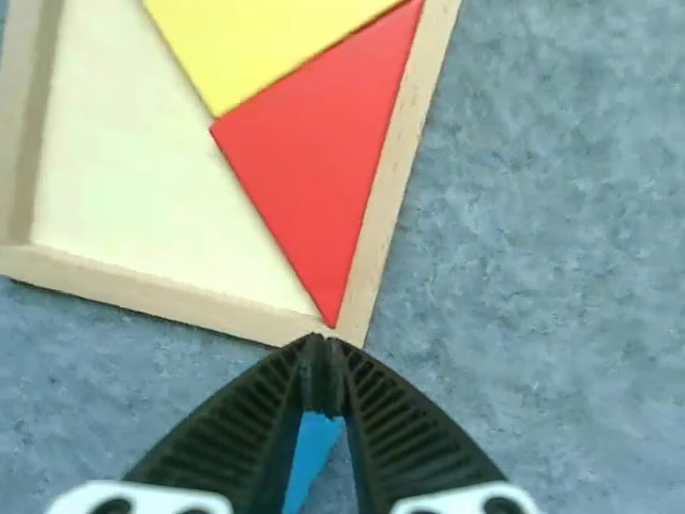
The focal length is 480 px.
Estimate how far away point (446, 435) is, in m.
0.090
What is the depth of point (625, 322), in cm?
14.9
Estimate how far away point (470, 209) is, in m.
0.146
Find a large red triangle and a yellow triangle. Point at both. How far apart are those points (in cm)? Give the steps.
Large red triangle: at (301, 145), depth ≈ 13.7 cm
Yellow triangle: at (233, 47), depth ≈ 13.3 cm
Offset in the image plane ≈ 3.2 cm
Depth offset = 13.7 - 13.3 = 0.4 cm
Distance = sqrt(offset in the image plane^2 + depth offset^2) = sqrt(3.2^2 + 0.4^2) = 3.2 cm
